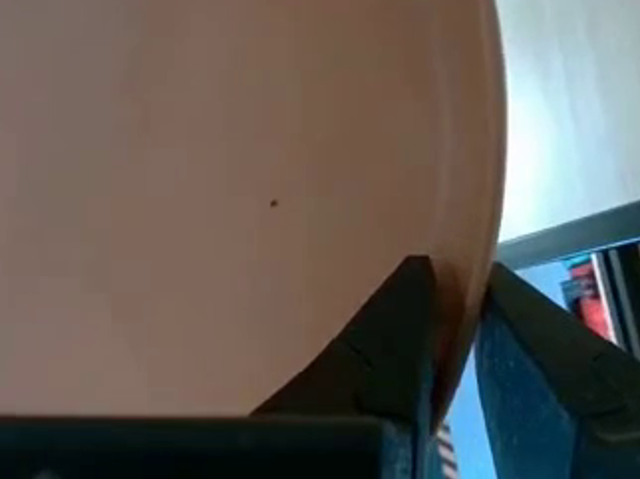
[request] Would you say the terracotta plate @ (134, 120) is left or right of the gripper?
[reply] left
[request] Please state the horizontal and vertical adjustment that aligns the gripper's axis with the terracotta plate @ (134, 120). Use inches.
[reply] 2.6 inches left, then 0.9 inches up
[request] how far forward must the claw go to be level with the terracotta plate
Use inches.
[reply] 1.2 inches
